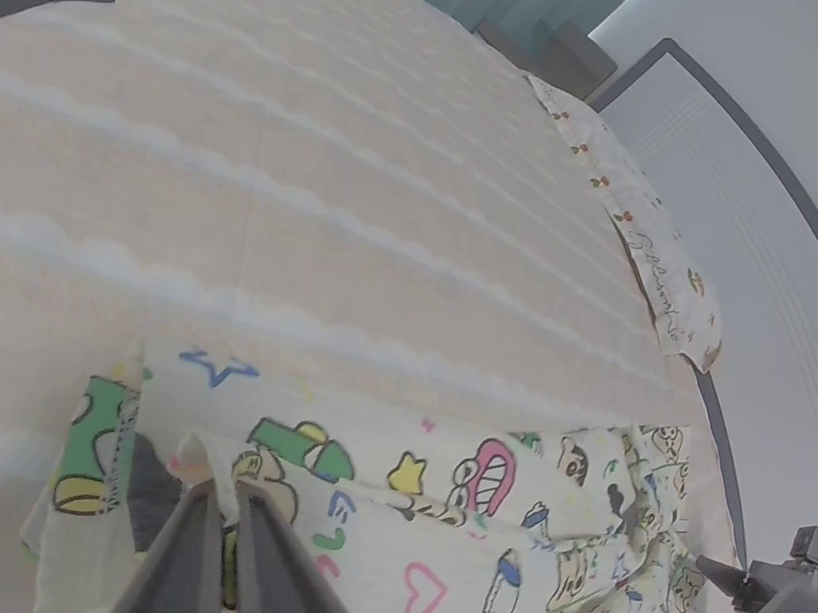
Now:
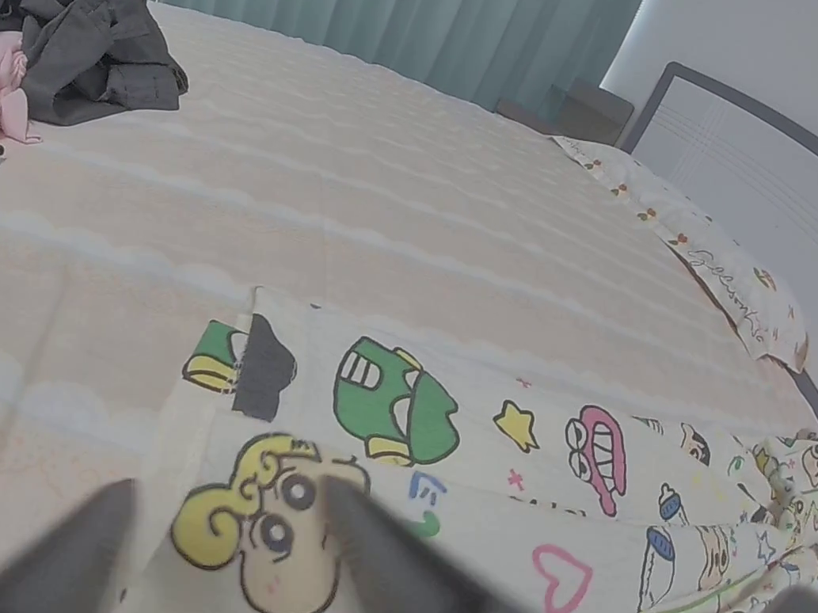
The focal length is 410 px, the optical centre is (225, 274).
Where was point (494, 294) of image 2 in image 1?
[421, 278]
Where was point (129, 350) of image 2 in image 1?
[12, 359]
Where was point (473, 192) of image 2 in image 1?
[430, 140]
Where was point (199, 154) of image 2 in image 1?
[126, 72]
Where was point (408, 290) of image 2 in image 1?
[330, 273]
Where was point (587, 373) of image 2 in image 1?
[492, 376]
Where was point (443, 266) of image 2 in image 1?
[376, 241]
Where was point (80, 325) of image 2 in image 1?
out of view
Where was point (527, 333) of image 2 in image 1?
[444, 328]
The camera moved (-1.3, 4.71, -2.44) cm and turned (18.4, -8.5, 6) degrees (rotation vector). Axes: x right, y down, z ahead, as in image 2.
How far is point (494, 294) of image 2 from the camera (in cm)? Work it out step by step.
Same point in image 1: (421, 278)
Lens distortion: too large to triangulate
Depth by eye ~ 22.9 cm
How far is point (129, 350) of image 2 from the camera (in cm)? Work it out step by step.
Same point in image 1: (12, 359)
Lens distortion: too large to triangulate
Depth by eye ~ 14.2 cm
